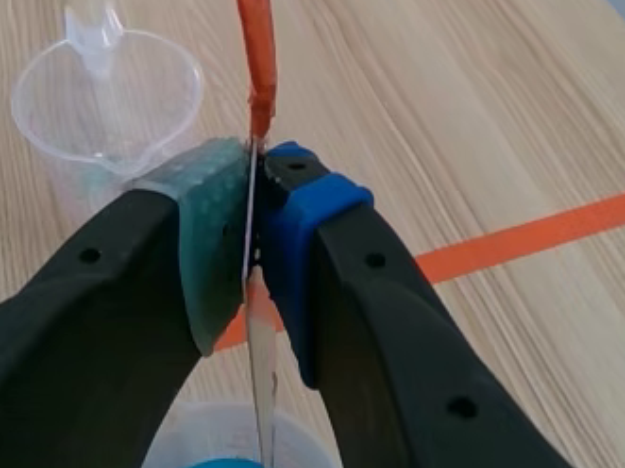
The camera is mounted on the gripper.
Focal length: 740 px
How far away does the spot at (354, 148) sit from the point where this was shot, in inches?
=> about 18.6in
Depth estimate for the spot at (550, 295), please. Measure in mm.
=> about 424mm
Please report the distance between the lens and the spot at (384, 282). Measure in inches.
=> about 3.4in
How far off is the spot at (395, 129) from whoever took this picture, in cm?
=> about 48.3cm
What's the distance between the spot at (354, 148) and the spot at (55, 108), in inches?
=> about 7.2in
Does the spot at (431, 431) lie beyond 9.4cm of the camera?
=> no
